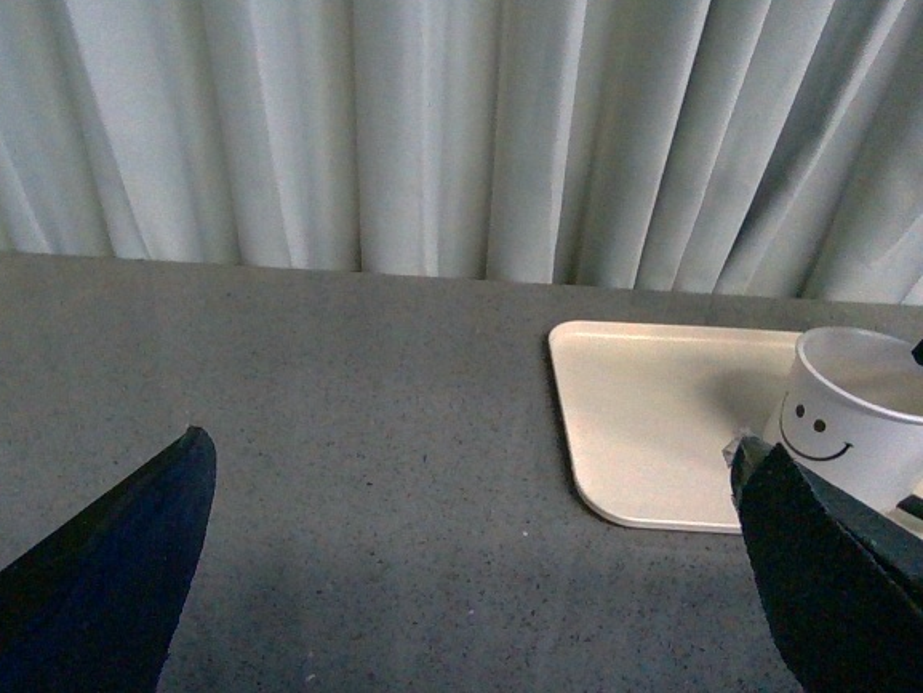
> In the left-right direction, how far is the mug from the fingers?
Right 233 mm
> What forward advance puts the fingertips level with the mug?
Approx. 197 mm
